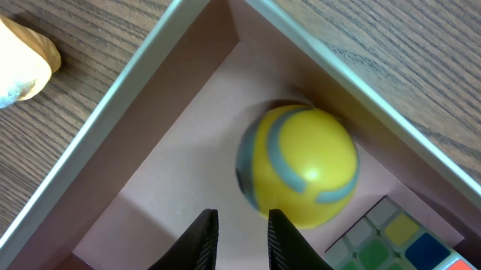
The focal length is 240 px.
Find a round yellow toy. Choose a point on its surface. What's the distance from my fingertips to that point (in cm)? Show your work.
Where the fingertips would meet: at (237, 223), depth ≈ 9.5 cm
Round yellow toy: at (297, 162), depth ≈ 10.7 cm
Forward = object depth − fingertip depth = 10.7 − 9.5 = 1.2 cm
Right of the fingertips ≈ 2.6 cm
Down from the fingertips ≈ -2.2 cm
Straight-line distance = √(forward² + right² + down²) = √(1.2² + 2.6² + (-2.2)²) = 3.6 cm
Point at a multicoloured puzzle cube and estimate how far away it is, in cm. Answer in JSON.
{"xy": [388, 243], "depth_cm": 12.8}
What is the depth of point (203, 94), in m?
0.151
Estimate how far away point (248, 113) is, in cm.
15.1
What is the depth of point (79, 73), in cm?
15.4
